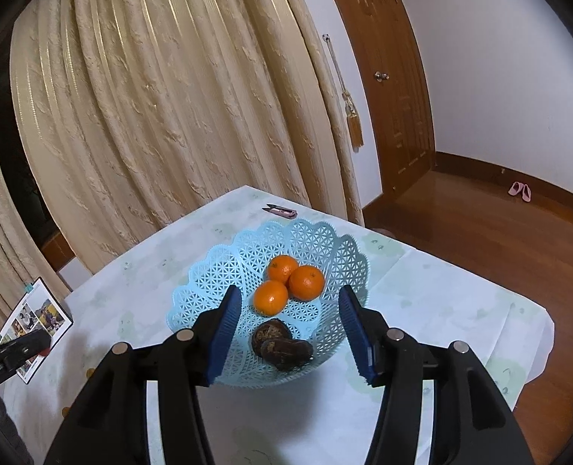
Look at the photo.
The spot at pixel [375, 101] is more remote from the camera than the spot at pixel [275, 238] by 0.91 metres.
How much farther the spot at pixel [424, 152] is than the spot at pixel [338, 209] from the camera: 0.68 metres.
The distance between the lens and the spot at pixel [275, 144] is 0.84 metres.
The distance between the lens and the spot at pixel [272, 300] is 0.23 metres.
Along the camera's viewing axis, the spot at pixel [291, 274] is 0.25 metres out.
